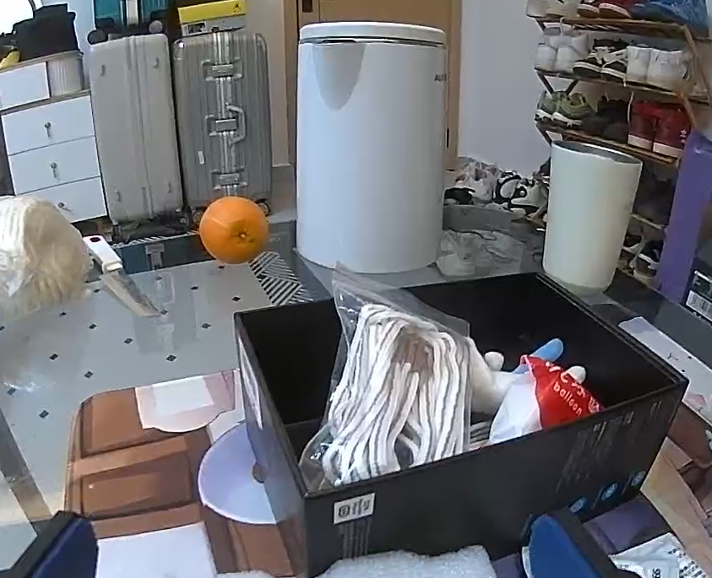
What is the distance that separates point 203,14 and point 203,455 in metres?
1.92

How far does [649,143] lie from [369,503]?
5.490 ft

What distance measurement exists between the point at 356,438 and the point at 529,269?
0.37 meters

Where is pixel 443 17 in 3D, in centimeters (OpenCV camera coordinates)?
(48.1, -145.7, 247.0)

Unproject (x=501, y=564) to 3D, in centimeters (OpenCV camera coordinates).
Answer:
(6.5, 11.5, 19.3)

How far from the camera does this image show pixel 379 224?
1.517 feet

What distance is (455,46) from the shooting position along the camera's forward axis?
2566 mm

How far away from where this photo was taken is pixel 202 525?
0.21 m

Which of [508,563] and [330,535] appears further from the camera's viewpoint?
[508,563]

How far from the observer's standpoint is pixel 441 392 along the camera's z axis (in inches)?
8.36

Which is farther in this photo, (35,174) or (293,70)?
(293,70)

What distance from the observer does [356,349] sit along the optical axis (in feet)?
0.71

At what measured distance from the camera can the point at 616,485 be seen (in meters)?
0.21

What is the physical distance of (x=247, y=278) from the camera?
45.8 centimetres

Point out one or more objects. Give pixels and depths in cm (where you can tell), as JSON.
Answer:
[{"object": "bagged white rope", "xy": [386, 386]}, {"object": "black box", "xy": [487, 492], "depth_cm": 16.7}, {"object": "cream tumbler", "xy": [589, 213], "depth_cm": 41.3}, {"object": "red balloon packet", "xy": [559, 386], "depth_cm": 21.1}, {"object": "knife", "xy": [124, 281], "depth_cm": 44.7}, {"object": "white bin", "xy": [369, 142], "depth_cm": 43.0}]

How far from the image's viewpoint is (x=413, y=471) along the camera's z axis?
0.487 ft

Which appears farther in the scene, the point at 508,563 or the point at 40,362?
the point at 40,362

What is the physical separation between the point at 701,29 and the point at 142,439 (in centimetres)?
178.0
